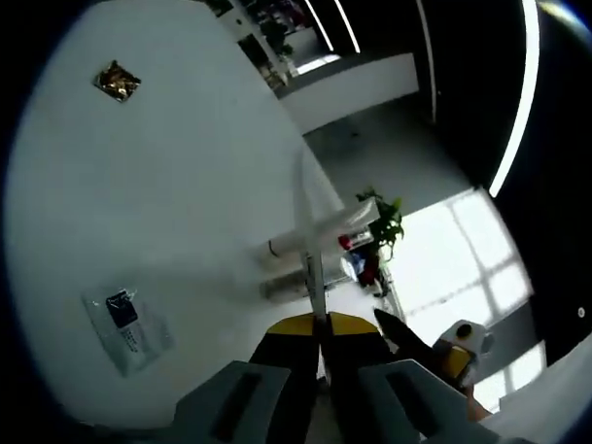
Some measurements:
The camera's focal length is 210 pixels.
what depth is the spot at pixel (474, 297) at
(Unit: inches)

61.3 inches

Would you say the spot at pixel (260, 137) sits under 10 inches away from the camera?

no

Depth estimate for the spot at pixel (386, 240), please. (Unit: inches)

40.7 inches

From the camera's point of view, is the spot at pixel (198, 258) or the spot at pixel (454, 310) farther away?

the spot at pixel (454, 310)

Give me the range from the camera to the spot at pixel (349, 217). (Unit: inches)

9.7 inches

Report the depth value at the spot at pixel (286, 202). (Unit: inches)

20.1 inches

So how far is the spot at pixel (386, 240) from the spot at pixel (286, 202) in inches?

29.4 inches

